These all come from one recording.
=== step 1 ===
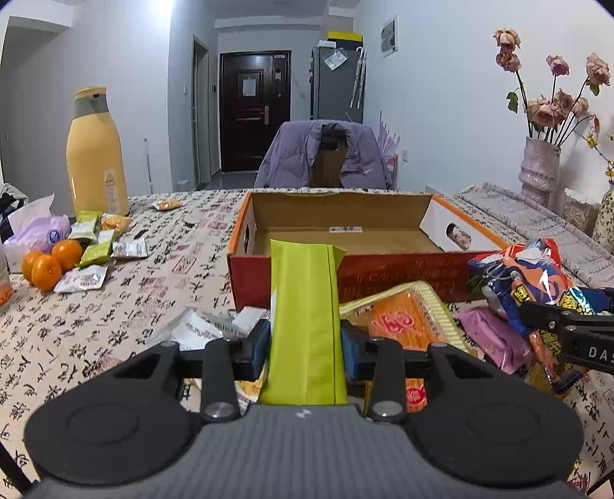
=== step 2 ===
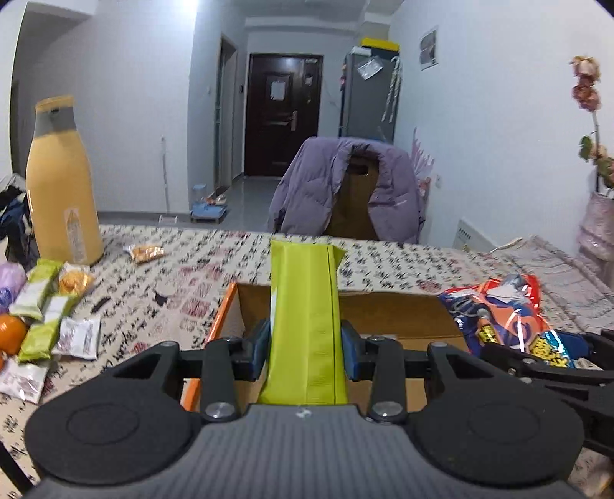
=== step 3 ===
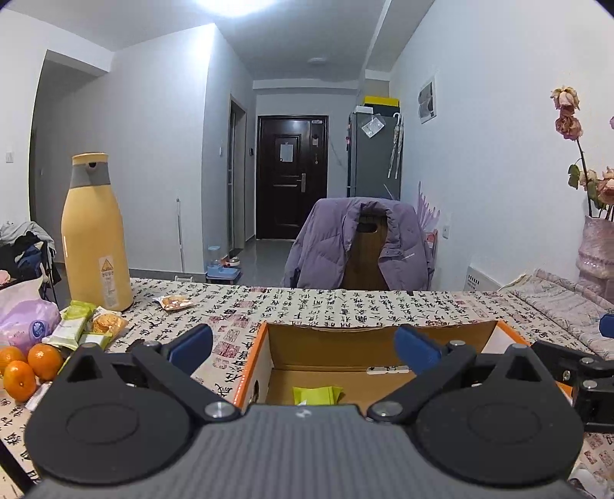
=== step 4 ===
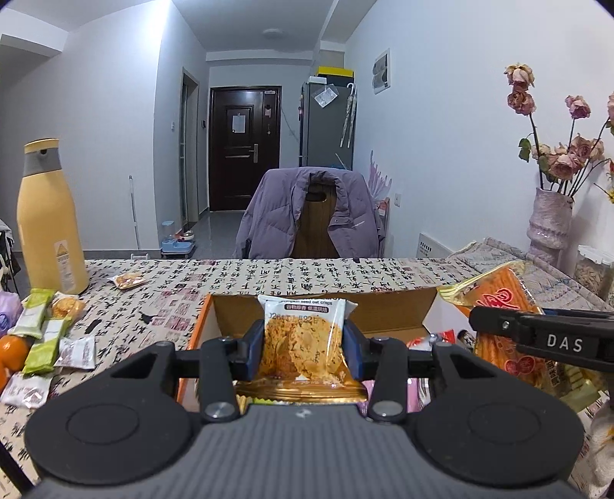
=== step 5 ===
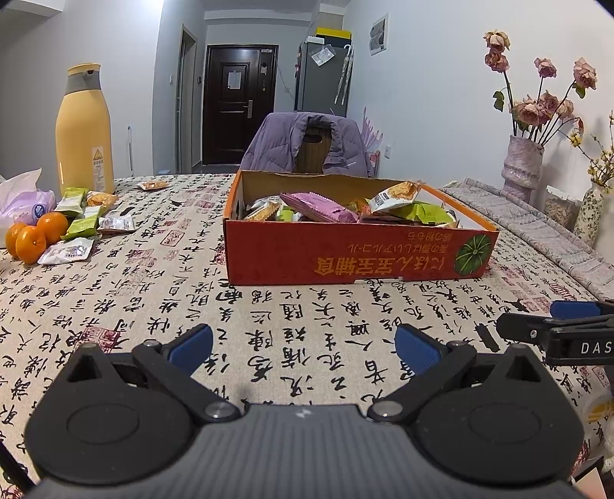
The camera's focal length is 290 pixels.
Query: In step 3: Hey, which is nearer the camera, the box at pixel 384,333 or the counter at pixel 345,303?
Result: The box
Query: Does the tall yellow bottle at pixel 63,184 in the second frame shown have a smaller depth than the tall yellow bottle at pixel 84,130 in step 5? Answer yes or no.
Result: Yes
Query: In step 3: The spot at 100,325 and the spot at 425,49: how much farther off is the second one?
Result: Roughly 1406 mm
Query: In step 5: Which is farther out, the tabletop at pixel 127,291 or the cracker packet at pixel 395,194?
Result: The cracker packet
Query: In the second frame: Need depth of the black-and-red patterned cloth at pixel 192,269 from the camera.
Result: Roughly 437 mm
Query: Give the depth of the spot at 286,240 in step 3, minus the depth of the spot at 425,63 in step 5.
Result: 3390 mm
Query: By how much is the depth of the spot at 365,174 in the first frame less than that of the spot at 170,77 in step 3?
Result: 984 mm
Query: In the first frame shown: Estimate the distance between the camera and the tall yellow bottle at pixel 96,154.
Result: Roughly 444 mm
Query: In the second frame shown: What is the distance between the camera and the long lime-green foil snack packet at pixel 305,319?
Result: Roughly 125 mm
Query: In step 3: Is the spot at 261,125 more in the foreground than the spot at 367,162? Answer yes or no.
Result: No
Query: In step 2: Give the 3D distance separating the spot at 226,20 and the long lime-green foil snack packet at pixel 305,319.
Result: Roughly 3802 mm
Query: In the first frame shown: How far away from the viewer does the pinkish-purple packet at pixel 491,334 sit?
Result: Roughly 224 mm
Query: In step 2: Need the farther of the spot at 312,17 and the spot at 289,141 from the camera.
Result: The spot at 289,141
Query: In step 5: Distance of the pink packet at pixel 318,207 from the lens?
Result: Roughly 311 mm
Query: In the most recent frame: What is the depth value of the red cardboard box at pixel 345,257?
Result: Roughly 278 mm
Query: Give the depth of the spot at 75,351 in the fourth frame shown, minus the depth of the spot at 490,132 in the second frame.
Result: -794 mm
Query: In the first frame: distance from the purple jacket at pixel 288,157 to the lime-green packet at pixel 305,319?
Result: Roughly 1173 mm
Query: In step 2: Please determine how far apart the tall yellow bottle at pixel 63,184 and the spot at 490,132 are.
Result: Roughly 1548 mm
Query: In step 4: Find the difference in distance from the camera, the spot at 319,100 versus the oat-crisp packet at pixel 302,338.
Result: Roughly 2522 mm
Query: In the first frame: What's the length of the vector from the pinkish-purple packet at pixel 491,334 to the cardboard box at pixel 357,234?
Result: Roughly 288 mm
